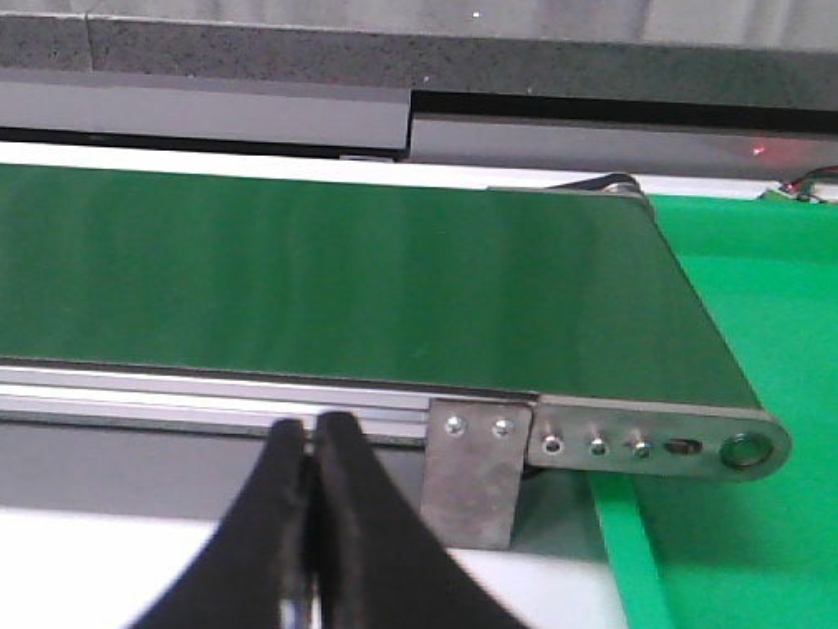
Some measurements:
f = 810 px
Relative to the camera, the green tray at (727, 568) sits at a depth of 29.4 cm.
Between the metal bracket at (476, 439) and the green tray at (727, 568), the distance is 10.8 cm.
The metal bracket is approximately 3.3 cm in width.
